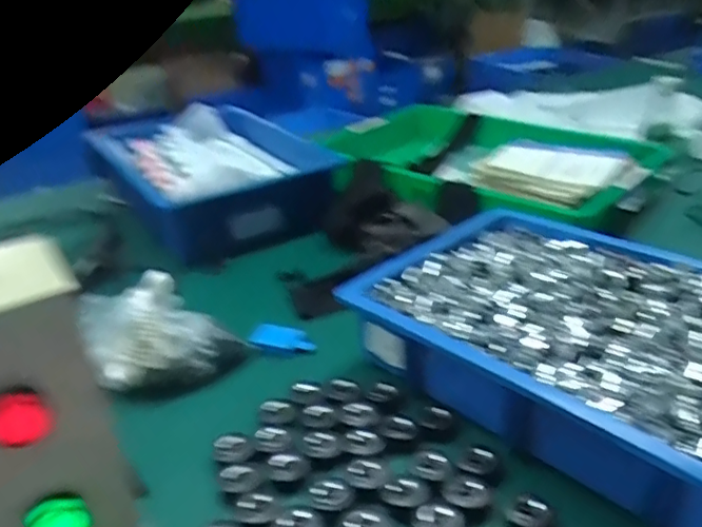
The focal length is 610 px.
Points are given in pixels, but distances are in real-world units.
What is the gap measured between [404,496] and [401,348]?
15.9 cm

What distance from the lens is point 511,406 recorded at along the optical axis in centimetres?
53.7

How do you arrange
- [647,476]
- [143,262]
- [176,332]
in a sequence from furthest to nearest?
[143,262] → [176,332] → [647,476]

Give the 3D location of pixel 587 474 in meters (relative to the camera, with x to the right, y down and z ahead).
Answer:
(0.198, 0.177, 0.513)

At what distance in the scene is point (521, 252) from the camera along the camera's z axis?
72.9cm

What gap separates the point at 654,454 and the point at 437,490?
0.573ft

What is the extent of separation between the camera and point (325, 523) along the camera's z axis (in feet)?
1.649

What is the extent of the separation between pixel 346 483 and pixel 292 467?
0.052 m

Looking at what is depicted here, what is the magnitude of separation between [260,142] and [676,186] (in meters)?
0.741

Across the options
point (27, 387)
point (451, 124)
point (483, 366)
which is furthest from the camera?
point (451, 124)

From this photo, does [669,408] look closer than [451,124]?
Yes

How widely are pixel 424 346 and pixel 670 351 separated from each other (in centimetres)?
22.3

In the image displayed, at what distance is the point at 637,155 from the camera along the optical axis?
1034 millimetres

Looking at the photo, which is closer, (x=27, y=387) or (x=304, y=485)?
(x=27, y=387)

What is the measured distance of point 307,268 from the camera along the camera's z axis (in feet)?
2.942

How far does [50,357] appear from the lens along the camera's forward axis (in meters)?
0.322

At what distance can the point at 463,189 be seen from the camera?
903 millimetres

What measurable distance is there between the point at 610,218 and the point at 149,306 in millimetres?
669

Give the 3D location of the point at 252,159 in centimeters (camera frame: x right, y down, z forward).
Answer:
(-18.0, -19.0, 111.9)

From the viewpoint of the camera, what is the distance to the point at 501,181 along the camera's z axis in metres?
0.985

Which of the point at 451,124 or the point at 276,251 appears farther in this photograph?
the point at 451,124

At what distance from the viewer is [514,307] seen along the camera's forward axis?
62.6cm

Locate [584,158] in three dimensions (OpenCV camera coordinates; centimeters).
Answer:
(36.7, -16.5, 96.2)
